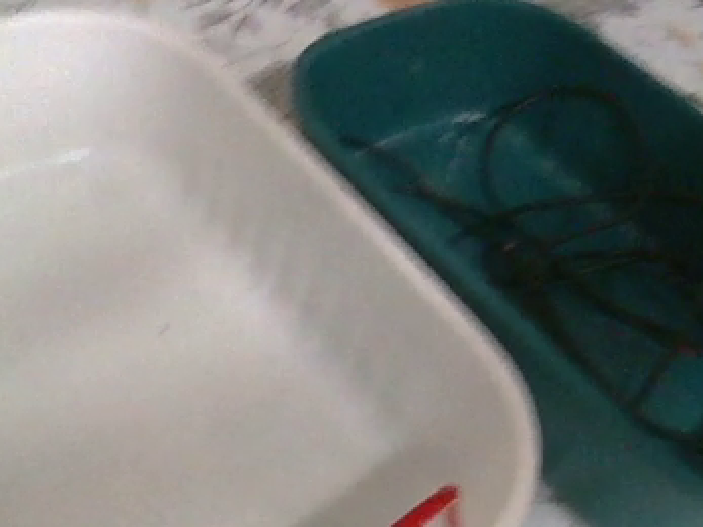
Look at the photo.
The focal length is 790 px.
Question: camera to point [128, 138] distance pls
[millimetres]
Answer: 325 millimetres

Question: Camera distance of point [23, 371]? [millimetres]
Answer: 261 millimetres

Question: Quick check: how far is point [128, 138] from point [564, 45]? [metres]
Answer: 0.199 metres

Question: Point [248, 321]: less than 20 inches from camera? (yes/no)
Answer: Yes

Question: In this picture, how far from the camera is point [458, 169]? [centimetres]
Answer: 37.7 centimetres

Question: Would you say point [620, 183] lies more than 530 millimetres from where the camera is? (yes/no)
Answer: No

